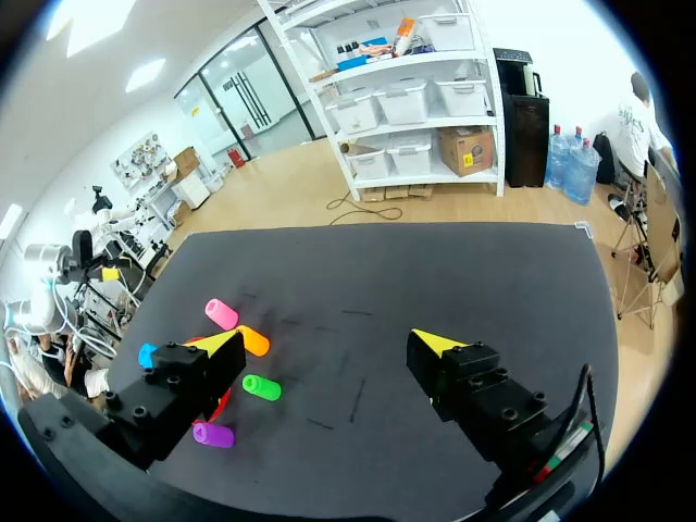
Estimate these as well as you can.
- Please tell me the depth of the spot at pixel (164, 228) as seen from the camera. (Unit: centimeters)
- 301.0 centimeters
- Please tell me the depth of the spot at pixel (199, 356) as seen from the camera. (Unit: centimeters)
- 6.7 centimeters
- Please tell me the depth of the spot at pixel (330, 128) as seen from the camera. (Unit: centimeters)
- 134.7 centimeters
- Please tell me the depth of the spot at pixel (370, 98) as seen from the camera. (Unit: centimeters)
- 108.4 centimeters
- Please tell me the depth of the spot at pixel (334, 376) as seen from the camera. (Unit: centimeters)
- 26.3 centimeters
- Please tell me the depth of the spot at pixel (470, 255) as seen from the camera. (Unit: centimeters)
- 30.2 centimeters
